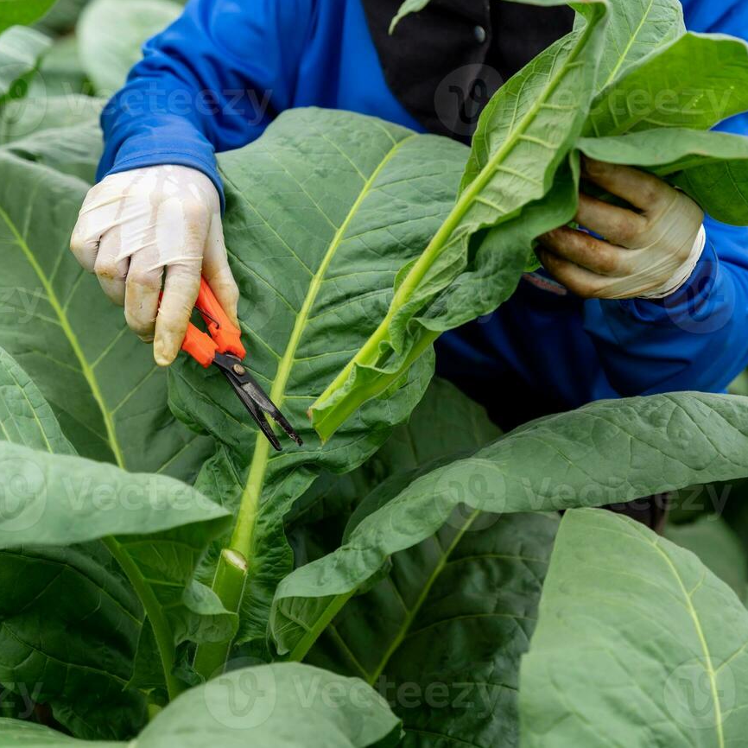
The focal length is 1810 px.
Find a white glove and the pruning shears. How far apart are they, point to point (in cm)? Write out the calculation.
White glove: pixel (155, 250), depth ≈ 153.3 cm
Pruning shears: pixel (231, 363), depth ≈ 154.7 cm
Offset in the image plane ≈ 11.4 cm
Depth offset = 154.7 - 153.3 = 1.4 cm
Distance = √(offset in the image plane² + depth offset²) = √(11.4² + 1.4²) = 11.5 cm
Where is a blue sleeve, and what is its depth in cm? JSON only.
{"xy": [729, 255], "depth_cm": 174.7}
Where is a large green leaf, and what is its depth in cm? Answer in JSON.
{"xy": [561, 479], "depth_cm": 142.8}
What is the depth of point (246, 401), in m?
1.534
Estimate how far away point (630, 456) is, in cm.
146.6
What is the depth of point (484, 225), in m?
1.393
